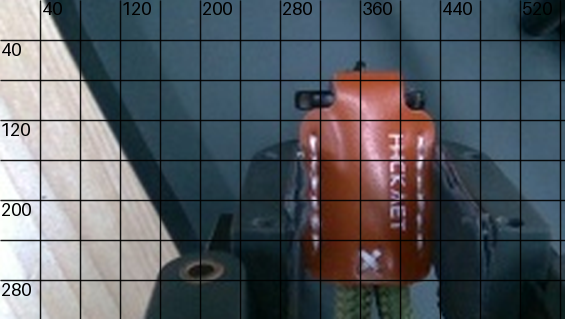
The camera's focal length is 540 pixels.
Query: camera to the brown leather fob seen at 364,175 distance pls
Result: 91 mm.
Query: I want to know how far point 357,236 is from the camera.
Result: 90 mm.
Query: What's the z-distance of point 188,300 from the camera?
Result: 65 mm.
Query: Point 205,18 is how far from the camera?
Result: 190 mm.
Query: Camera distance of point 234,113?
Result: 186 mm.
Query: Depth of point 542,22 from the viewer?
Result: 177 mm.
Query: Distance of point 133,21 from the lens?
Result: 191 mm.
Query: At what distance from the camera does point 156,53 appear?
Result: 190 mm.
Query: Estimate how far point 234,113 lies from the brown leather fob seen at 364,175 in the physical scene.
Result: 102 mm.
